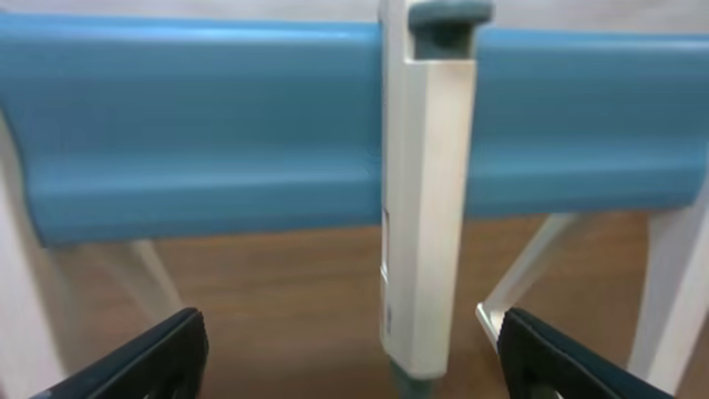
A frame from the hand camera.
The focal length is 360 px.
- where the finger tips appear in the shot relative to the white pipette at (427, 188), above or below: below
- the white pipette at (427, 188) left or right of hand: right
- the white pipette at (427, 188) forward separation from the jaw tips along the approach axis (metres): 0.030
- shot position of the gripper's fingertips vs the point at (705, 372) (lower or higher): higher
